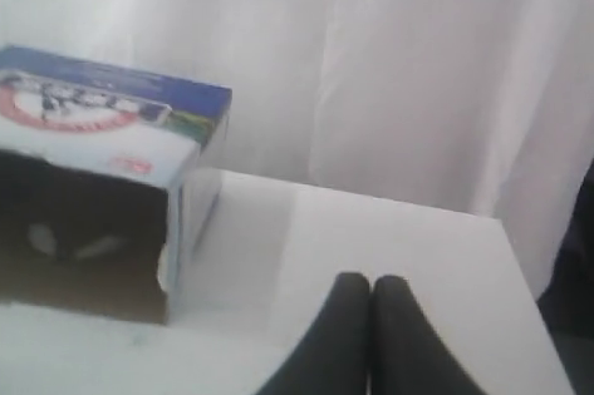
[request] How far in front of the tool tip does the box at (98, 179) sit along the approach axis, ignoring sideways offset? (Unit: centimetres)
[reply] Counting only the direction the gripper points, the box at (98, 179) is ahead of the jaw tips by 33.4 centimetres.
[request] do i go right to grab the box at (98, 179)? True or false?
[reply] false
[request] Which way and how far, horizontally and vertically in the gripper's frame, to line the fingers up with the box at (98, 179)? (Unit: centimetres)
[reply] The alignment correction needed for the box at (98, 179) in the gripper frame is 20.1 centimetres to the left and 10.8 centimetres down.
